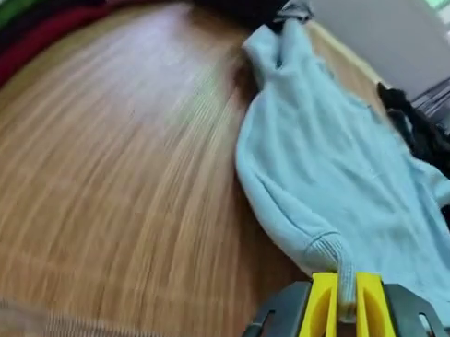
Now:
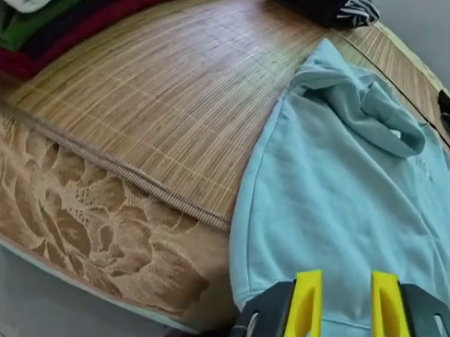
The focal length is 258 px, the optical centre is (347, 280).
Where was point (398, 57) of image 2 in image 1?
[332, 54]
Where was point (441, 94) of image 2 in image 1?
[379, 87]
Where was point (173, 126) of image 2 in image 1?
[119, 225]
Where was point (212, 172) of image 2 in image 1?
[193, 283]
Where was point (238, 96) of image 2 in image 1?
[188, 150]
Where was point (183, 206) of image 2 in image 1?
out of view
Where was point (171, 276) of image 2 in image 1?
out of view
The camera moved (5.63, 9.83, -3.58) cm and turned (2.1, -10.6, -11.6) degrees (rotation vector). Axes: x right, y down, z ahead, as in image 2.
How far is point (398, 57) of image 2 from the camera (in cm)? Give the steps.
Same point in image 1: (332, 54)
Lens distortion: too large to triangulate
Depth ≈ 86.0 cm
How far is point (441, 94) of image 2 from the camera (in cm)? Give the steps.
Same point in image 1: (379, 87)
Lens distortion: too large to triangulate
Depth ≈ 103.6 cm
